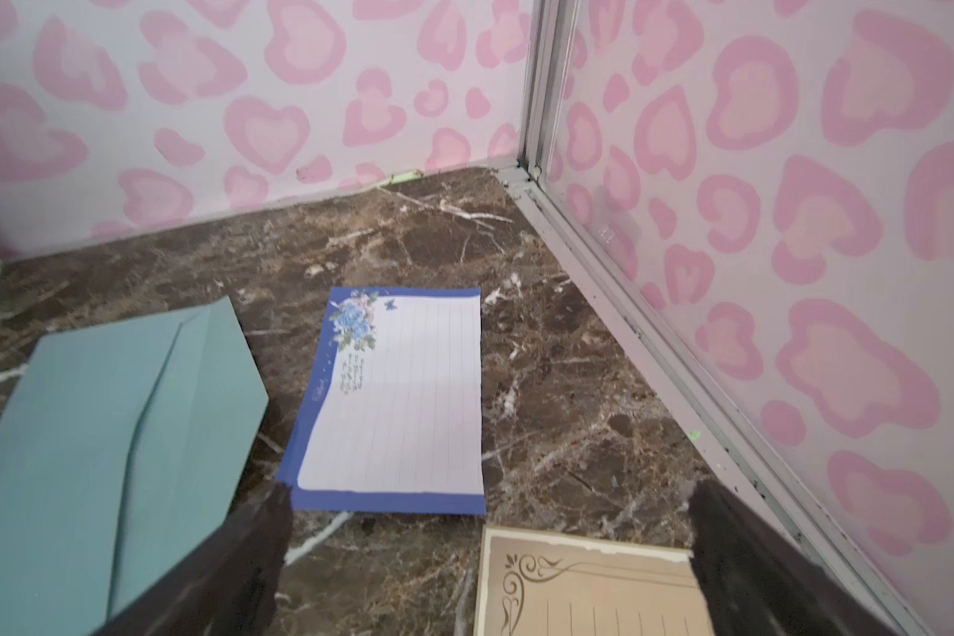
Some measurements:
* **the paper near (386, 439) lateral position vs fingertips:** 6.7 cm to the left
* **the paper near (386, 439) axial distance ahead of gripper:** 12.4 cm
